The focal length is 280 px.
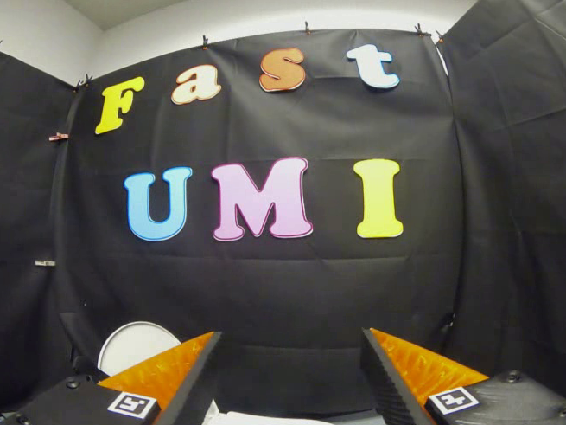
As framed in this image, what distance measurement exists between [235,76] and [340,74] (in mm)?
444

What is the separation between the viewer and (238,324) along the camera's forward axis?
97.3cm

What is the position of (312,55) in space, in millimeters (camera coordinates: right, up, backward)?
(117, 767, -1005)

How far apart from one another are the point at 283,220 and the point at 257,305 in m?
0.373

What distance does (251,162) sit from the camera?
99.9 centimetres

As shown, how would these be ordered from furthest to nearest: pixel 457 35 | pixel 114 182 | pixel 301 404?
pixel 114 182 → pixel 301 404 → pixel 457 35

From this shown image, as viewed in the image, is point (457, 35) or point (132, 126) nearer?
point (457, 35)

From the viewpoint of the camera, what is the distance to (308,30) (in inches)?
40.33

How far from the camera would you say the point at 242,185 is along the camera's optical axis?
3.263 ft

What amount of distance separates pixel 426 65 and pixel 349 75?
0.365 m

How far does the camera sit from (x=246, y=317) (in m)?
0.968

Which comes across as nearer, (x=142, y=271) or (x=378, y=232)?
(x=378, y=232)

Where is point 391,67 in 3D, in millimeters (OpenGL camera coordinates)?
(439, 690, -939)

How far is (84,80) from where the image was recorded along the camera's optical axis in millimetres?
1253

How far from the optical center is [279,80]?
1.017m

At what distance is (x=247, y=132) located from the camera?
1013mm

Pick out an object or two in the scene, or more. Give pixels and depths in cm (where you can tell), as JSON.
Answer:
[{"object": "round white toilet lid", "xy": [134, 346]}, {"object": "black cloth wall", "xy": [287, 296], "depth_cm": 94.5}]

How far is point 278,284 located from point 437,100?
3.336 ft
